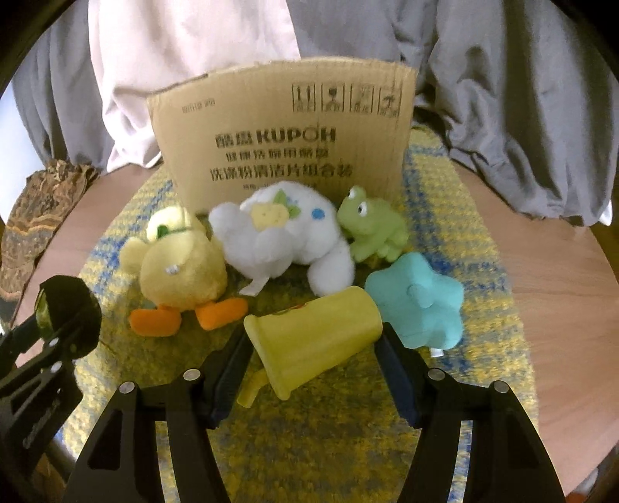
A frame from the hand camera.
[request] how far away is point (494, 123) from the camera in this shot
a) 0.276 m
b) 0.156 m
[reply] a
[request] Less than 0.1 m between the lens and point (350, 193)?
a) Yes
b) No
[reply] b
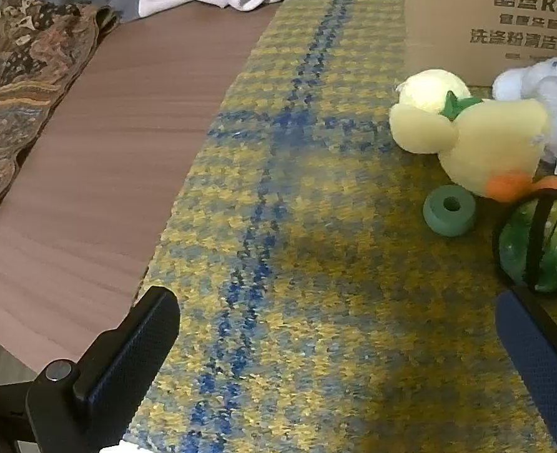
[request] how far away is point (373, 22) from the camera in this shot
a) 0.801 m
b) 0.545 m
c) 0.371 m
[reply] c
[request] Less than 0.1 m between the lens and point (404, 349)?
a) Yes
b) No
[reply] b
